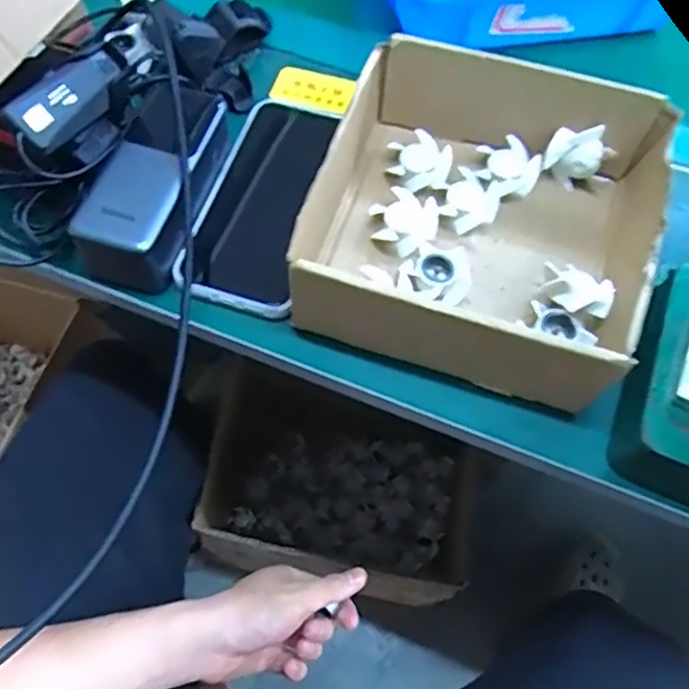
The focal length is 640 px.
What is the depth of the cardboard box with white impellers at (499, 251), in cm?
40.3
